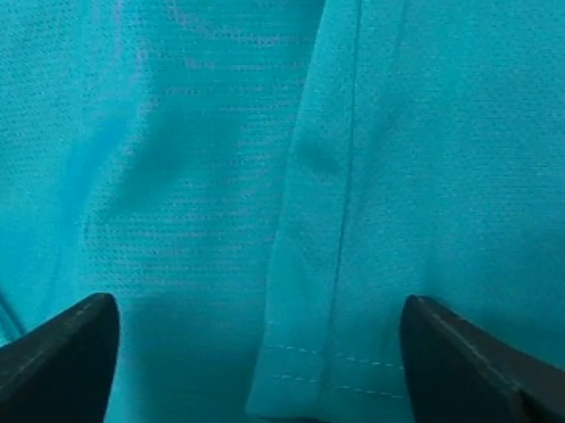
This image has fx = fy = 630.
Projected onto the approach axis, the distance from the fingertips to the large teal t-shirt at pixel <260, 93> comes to 4.4 cm.
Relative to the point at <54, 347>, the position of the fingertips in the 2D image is higher.
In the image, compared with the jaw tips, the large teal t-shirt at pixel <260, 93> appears higher.
